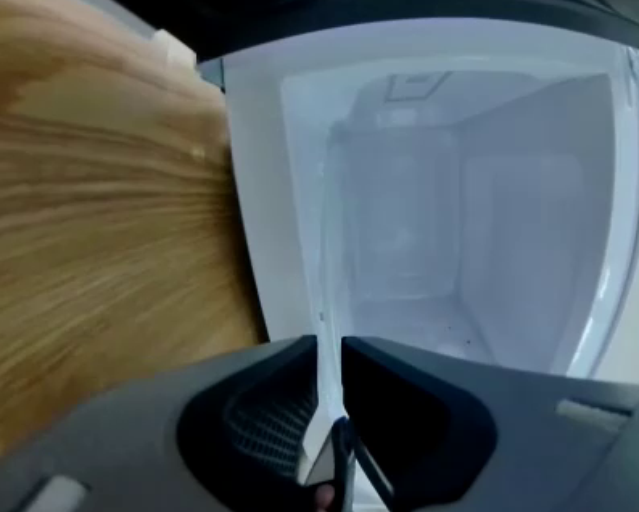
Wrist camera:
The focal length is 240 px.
From the lens, the point at (427, 29) is about sixty-two millimetres away.
Along the camera's viewing axis, the point at (247, 192) is one hundred five millimetres out.
In this image, the depth of the point at (272, 371) is roughly eighty-one millimetres.
In this image, the depth of the point at (428, 258) is roughly three hundred fifty-eight millimetres.
